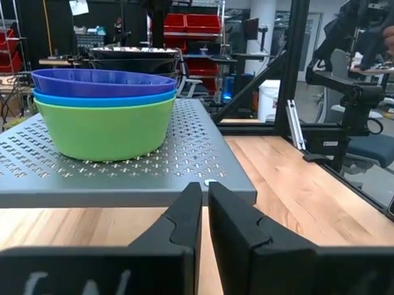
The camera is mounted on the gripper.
how far the green bowl at pixel (110, 130) from the spot at (37, 34)
=> ~586cm
What's the range from the camera to the light blue bowl at pixel (102, 100)?
=> ~17cm
What distance separates the spot at (45, 212) from the camera?
=> ~39cm
Which one is more in the foreground, the spot at (37, 34) or the green bowl at pixel (110, 130)?
=> the green bowl at pixel (110, 130)
how far away is the spot at (2, 90) from the camera in this shot
=> ~186cm
